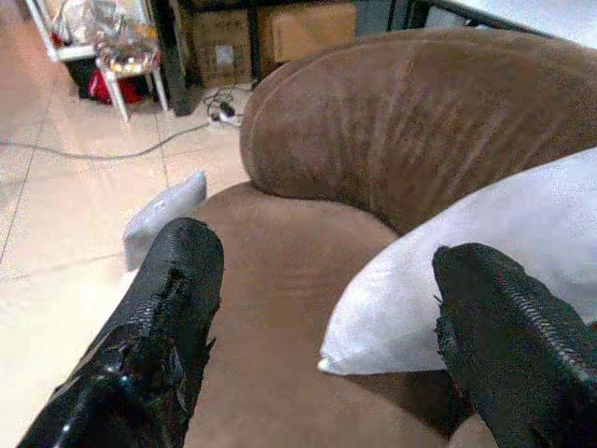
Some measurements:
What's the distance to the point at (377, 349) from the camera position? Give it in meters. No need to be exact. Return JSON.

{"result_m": 0.44}

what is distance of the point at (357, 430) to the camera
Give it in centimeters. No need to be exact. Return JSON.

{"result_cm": 47}

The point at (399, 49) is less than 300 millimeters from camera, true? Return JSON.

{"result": false}

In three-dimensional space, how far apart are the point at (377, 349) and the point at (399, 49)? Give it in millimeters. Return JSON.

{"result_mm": 530}

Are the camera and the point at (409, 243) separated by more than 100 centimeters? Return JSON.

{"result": false}

